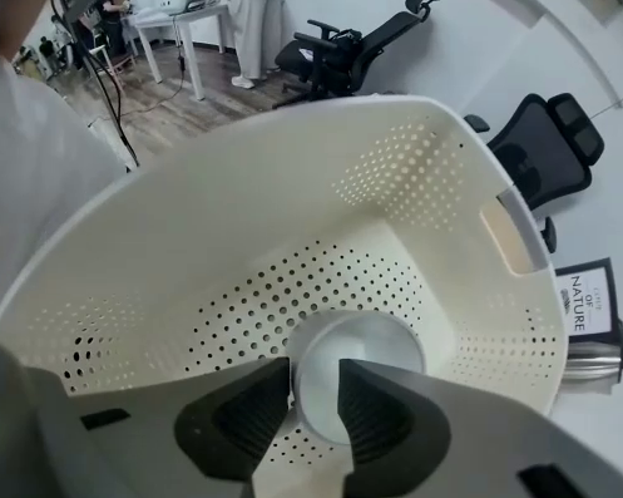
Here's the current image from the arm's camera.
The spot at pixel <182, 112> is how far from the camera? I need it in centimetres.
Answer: 121.7 cm.
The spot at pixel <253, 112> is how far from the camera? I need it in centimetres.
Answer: 133.7 cm.
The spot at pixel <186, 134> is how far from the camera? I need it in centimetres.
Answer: 114.7 cm.
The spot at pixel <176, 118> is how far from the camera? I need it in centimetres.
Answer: 118.8 cm.
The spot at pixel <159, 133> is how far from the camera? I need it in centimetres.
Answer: 110.1 cm.
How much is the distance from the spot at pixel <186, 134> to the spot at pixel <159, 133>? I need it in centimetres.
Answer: 23.0 cm.
